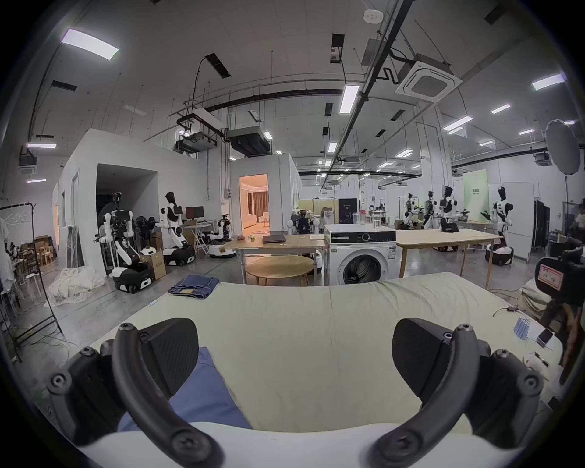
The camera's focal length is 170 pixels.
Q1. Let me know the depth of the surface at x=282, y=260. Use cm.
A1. 201.9 cm, roughly.

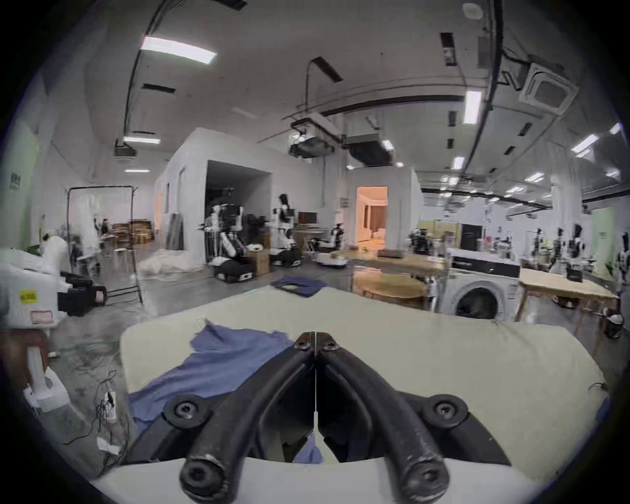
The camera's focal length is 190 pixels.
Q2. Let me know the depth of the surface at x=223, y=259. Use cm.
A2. 273.8 cm, roughly.

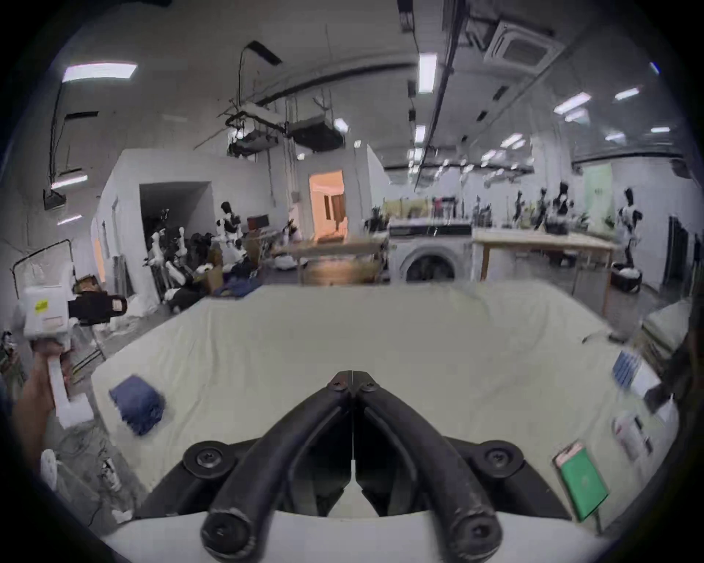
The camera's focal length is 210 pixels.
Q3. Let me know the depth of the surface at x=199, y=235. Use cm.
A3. 386.3 cm, roughly.

